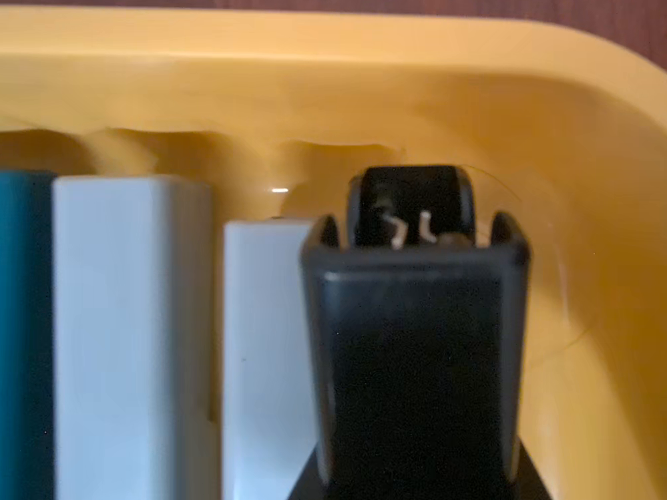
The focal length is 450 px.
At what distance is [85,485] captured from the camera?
127 mm

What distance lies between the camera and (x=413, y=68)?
0.076 m

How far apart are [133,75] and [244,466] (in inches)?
3.31

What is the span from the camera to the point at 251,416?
0.387 feet

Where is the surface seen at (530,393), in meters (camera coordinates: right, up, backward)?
(0.062, -0.042, -0.138)

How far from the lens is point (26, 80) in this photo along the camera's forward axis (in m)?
0.101

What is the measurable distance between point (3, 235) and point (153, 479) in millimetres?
65

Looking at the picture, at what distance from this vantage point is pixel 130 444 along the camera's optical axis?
0.124 metres

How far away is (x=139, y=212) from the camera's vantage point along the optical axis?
11.8 centimetres

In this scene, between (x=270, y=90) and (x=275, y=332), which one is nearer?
(x=270, y=90)

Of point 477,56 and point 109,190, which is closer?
point 477,56

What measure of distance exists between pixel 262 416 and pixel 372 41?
0.084 m

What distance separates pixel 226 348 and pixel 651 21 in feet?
0.518

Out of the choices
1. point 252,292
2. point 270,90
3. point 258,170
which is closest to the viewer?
point 270,90

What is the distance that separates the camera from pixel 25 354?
0.129 m

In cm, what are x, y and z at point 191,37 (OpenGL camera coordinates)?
(-2.4, 3.5, -8.2)

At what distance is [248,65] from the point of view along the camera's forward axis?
83 mm

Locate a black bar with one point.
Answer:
(408, 350)
